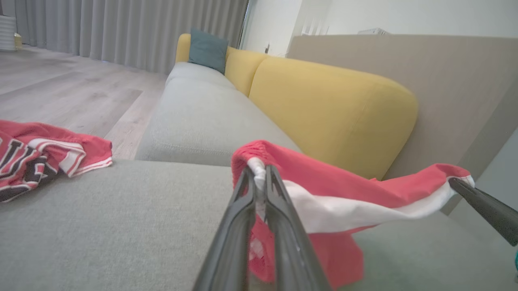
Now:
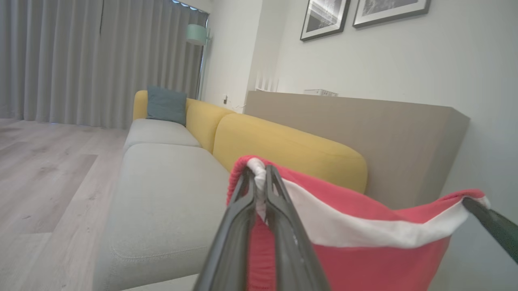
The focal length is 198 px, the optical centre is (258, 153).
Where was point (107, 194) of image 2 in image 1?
[149, 121]
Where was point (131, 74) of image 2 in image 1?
[176, 18]
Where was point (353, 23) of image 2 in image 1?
out of view
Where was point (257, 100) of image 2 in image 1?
[302, 45]
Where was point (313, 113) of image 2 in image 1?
[364, 55]
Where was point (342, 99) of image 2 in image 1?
[402, 36]
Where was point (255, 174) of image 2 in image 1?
on the gripper
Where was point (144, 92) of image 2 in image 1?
[187, 35]
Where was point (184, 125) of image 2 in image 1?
[223, 73]
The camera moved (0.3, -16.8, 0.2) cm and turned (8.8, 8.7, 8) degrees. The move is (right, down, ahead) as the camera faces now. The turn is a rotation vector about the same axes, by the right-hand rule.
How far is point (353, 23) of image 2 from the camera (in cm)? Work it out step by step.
In image 1: out of view, so can't triangulate
Depth ≈ 124.4 cm
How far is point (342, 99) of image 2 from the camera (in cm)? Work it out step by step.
In image 1: (402, 36)
Lens distortion: too large to triangulate
Depth ≈ 96.8 cm
